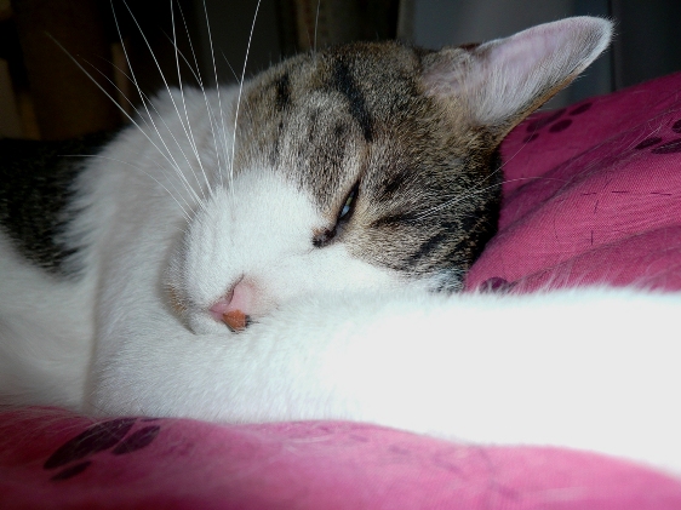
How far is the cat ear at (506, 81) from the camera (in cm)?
22.0
